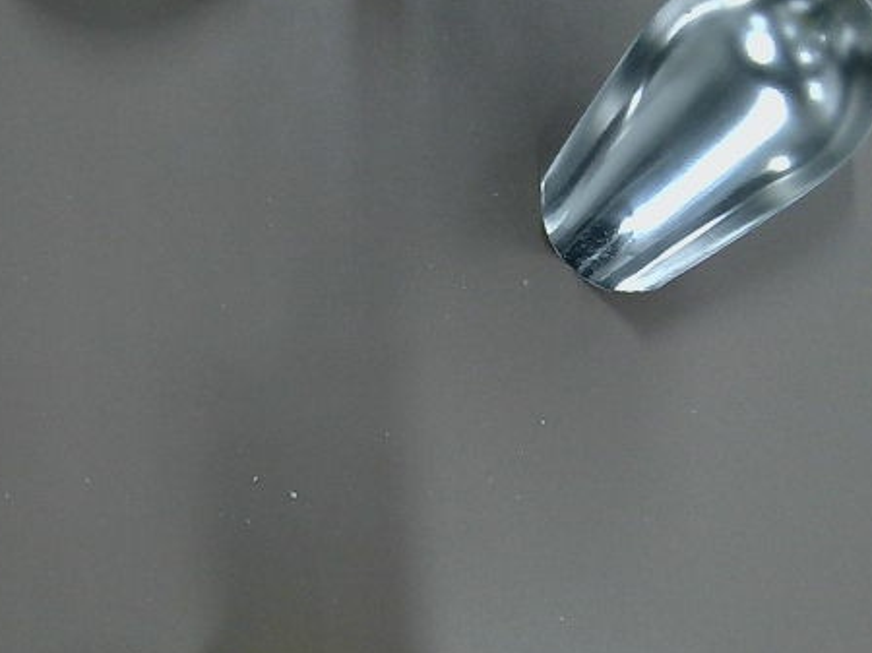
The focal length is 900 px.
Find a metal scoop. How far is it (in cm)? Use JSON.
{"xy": [747, 92], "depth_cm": 37.1}
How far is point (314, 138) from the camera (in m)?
0.424
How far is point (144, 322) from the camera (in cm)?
43.1
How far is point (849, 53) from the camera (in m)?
0.355
